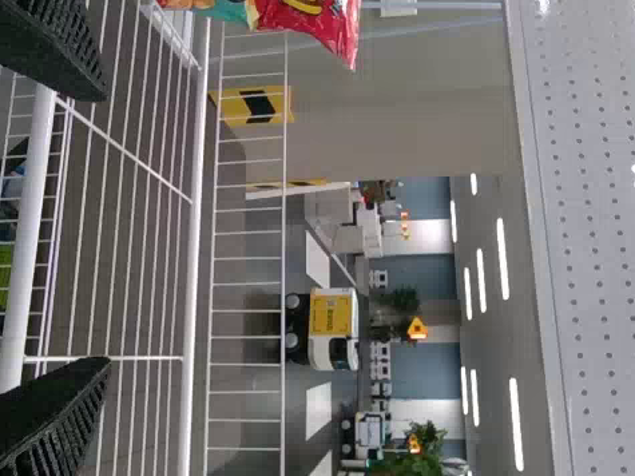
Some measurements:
**Question:** The white perforated panel at pixel column 631, row 244: less than 62 cm from camera?
**Answer:** yes

**Question:** Depth estimate for point column 469, row 30, please.
**Answer:** 166 cm.

**Question:** What is the depth value of point column 464, row 47?
**Answer:** Approximately 165 cm.

